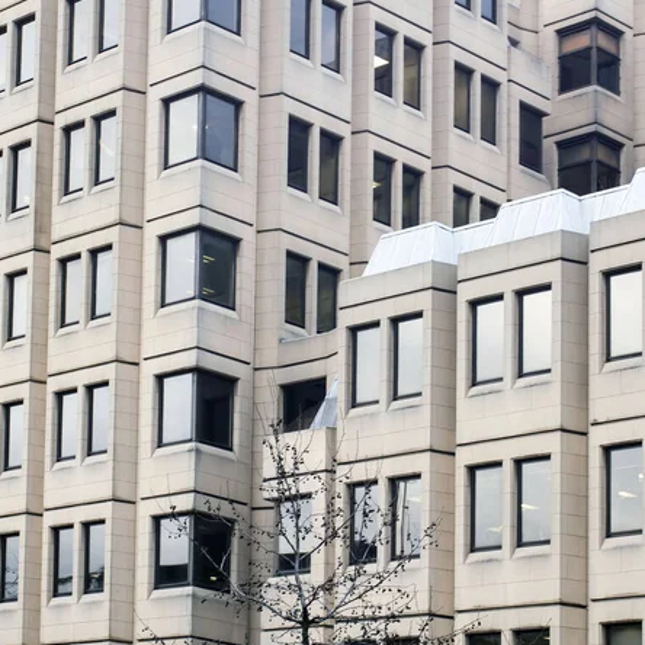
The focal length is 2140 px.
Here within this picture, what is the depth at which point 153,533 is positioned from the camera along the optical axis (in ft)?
207

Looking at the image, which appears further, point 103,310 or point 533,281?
point 103,310

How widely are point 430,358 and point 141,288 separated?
1243 cm

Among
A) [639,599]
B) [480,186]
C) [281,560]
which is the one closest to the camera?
[639,599]

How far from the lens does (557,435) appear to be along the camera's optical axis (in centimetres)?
5291

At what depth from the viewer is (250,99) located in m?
66.1

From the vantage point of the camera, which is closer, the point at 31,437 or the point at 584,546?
the point at 584,546

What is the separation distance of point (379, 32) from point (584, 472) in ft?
75.1

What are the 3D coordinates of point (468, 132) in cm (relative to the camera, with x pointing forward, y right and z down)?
(7343, 500, -649)

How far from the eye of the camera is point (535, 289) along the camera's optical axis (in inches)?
2130

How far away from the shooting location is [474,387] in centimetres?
5555

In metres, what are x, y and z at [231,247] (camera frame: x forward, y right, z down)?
(65.08, -2.75, -2.27)

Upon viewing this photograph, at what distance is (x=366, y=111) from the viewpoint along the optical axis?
69.6 m

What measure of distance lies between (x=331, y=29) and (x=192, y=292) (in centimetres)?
1124

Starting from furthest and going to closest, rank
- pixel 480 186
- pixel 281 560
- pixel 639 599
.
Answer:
1. pixel 480 186
2. pixel 281 560
3. pixel 639 599

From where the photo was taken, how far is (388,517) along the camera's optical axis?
5593 centimetres

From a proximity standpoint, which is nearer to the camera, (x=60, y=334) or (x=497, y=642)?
(x=497, y=642)

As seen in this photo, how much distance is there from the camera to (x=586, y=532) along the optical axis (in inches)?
2077

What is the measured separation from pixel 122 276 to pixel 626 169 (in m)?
22.2

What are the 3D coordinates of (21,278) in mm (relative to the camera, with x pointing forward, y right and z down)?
(69010, -9669, -1421)

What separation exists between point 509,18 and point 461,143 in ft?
29.3

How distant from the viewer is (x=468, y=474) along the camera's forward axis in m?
55.1

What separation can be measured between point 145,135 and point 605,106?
19.7 m
